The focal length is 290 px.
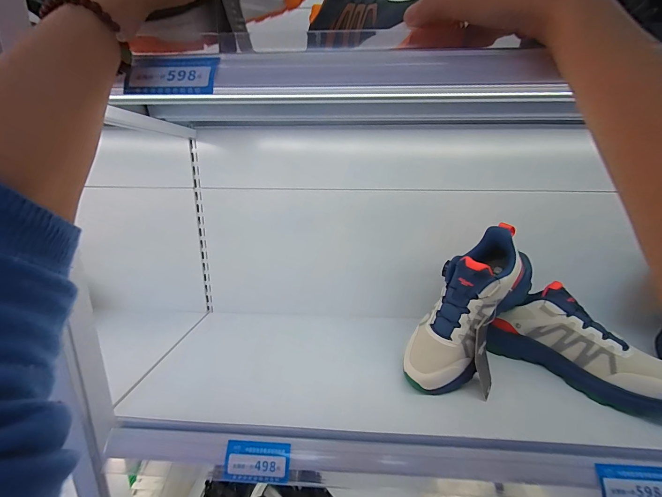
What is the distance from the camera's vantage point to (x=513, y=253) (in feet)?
1.398

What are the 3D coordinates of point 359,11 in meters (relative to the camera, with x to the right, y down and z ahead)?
(0.031, -0.252, 0.311)

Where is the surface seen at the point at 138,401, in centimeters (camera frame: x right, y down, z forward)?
(-38.6, 30.6, 58.5)

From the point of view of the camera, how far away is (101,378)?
349 millimetres

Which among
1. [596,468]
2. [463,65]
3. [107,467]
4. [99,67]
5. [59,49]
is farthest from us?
[107,467]

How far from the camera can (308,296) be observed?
0.730m

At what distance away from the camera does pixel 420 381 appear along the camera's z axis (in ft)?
1.344

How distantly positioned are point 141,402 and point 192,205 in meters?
0.409

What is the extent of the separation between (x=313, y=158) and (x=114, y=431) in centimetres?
81.1

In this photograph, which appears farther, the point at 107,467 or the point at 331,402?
the point at 331,402

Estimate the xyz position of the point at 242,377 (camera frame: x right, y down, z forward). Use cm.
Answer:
(-20.7, 30.1, 68.2)

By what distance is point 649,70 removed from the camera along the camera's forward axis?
6.93 inches

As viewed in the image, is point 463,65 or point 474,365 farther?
point 474,365

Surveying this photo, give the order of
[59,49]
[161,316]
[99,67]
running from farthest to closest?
[161,316] → [99,67] → [59,49]

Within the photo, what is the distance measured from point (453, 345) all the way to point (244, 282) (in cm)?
46.0

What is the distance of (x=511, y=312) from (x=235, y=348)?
0.570 meters

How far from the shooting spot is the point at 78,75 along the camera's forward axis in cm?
18.5

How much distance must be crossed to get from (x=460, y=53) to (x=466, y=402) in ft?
1.889

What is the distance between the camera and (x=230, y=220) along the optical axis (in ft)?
2.065

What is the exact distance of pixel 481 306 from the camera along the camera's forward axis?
40.1cm

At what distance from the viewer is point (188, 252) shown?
2.038 feet

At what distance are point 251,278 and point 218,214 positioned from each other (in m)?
0.164

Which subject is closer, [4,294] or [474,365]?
[4,294]
